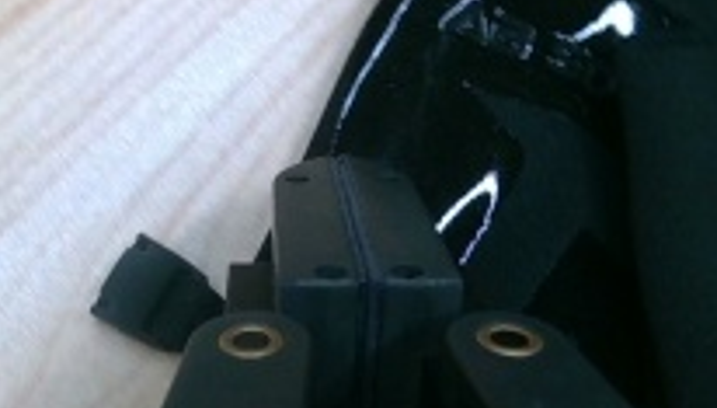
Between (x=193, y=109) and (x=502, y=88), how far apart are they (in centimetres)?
5.1

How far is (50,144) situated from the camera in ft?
0.387

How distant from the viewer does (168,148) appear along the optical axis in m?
0.121

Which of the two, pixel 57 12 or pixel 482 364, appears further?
pixel 57 12

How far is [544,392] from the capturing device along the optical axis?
0.070 m

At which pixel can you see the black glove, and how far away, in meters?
[663, 116], 0.129 meters

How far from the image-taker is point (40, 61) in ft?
0.402

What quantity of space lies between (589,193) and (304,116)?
47 millimetres

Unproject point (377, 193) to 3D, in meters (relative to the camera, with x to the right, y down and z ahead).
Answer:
(0.002, -0.001, 0.103)

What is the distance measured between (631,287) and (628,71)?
0.038 m

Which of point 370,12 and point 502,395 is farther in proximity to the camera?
point 370,12

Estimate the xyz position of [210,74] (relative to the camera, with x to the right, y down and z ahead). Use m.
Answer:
(-0.025, -0.022, 0.127)

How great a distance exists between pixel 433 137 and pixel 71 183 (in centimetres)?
5.7

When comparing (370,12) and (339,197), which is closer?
(339,197)

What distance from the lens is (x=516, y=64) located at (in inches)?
5.08

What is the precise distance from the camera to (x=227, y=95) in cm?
12.6

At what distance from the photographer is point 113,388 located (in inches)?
4.19

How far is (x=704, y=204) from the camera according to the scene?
0.122m
